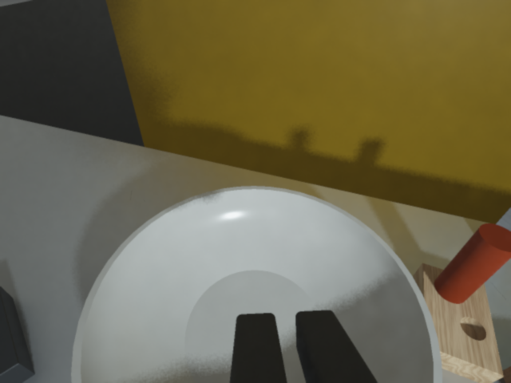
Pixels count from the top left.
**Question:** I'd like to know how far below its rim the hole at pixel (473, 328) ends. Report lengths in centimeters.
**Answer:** 1 centimeter.

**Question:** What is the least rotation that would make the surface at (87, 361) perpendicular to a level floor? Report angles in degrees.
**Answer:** 8 degrees.

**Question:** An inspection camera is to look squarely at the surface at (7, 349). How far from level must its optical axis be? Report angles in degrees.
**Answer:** 90 degrees.

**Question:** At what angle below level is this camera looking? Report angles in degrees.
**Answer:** 42 degrees.

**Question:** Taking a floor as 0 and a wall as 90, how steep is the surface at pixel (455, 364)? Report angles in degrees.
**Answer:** 90 degrees.

